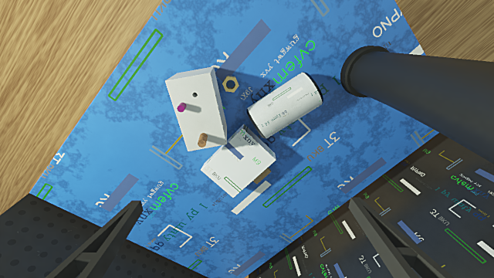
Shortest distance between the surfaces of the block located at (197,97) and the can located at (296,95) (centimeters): 4.2
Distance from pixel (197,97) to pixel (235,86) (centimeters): 8.7
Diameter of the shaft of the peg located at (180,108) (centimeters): 1.1
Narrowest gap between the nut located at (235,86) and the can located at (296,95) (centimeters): 3.7
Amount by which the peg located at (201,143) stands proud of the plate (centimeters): 2.7
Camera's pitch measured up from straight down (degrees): 26
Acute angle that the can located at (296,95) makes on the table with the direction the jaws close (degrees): 33
